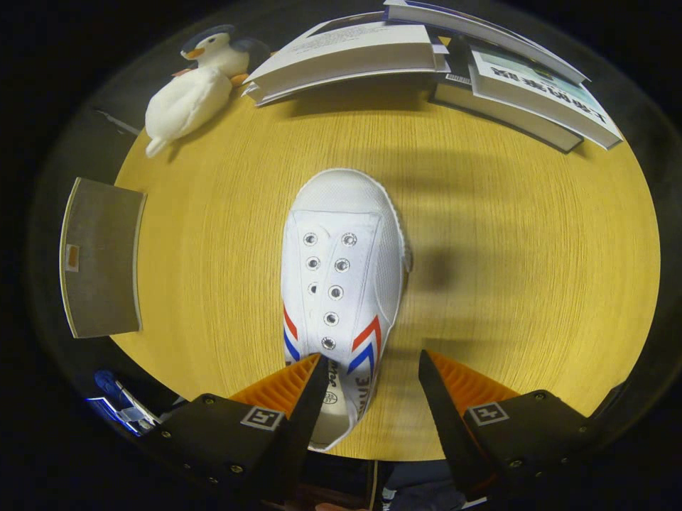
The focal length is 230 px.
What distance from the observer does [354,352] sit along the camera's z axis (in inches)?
5.42

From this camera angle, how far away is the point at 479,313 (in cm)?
14.9

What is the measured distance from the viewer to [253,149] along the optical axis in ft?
0.686

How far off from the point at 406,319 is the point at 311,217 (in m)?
0.109

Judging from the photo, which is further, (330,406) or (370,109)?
(370,109)

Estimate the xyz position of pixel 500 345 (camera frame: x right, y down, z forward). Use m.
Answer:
(0.127, 0.084, 0.142)

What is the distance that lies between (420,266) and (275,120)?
0.743 ft

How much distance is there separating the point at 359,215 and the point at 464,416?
5.42 inches

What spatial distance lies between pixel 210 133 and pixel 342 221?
10.44 inches

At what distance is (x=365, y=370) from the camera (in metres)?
0.137

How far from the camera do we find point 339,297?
143 mm

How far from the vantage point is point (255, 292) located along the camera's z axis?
19.9 cm

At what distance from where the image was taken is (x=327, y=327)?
14.3cm

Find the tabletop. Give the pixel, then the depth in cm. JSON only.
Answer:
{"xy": [514, 284], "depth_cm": 14.3}

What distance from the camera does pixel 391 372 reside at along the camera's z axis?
0.544 ft

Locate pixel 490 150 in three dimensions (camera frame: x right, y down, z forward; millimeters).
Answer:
(122, -106, 149)

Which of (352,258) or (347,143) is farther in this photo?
(347,143)
